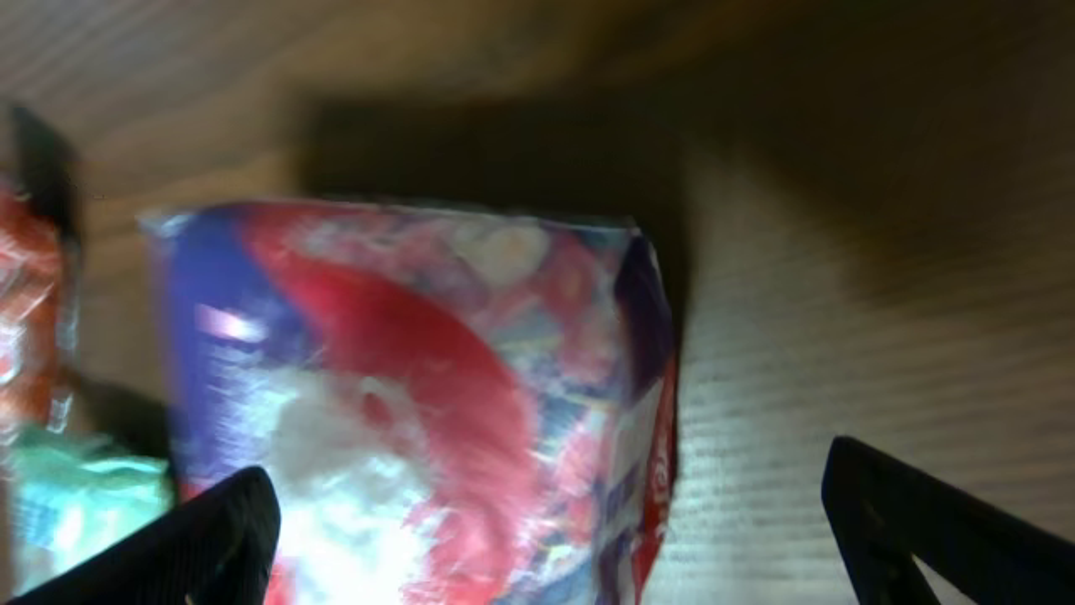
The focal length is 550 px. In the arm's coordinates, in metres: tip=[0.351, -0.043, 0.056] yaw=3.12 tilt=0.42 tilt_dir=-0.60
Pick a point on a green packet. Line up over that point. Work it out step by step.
Green packet: at (91, 489)
Where the gripper would land: (549, 474)
Gap right in the picture ≈ -0.202 m
Gap up in the picture ≈ -0.063 m
Picture right, in the arm's axes = (cos(yaw), sin(yaw)) = (cos(3.12), sin(3.12)) = (-1.000, 0.022)
Picture up, in the arm's axes = (-sin(yaw), cos(yaw)) = (-0.022, -1.000)
Move = gap right × picture right + gap up × picture up = -0.202 × (-1.000, 0.022) + (-0.063) × (-0.022, -1.000) = (0.203, 0.059) m
Target = tip + move = (0.351, -0.043) + (0.203, 0.059) = (0.554, 0.016) m
Length of the move = √(0.203² + 0.059²) = 0.211 m
Already lined up (within 0.02 m)? 0.211 ≥ 0.02, so no
